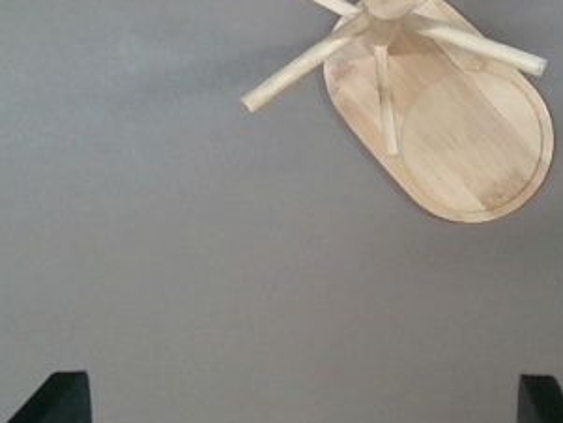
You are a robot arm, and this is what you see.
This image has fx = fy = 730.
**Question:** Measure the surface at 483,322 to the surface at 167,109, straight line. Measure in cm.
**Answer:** Roughly 33 centimeters.

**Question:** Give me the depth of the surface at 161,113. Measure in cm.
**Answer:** Roughly 63 centimeters.

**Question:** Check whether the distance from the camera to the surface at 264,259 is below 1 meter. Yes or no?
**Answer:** Yes

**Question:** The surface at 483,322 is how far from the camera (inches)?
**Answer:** 25 inches from the camera.

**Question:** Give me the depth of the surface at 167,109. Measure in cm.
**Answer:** I'd say 63 centimeters.

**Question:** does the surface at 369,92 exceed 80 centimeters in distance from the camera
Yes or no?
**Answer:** No

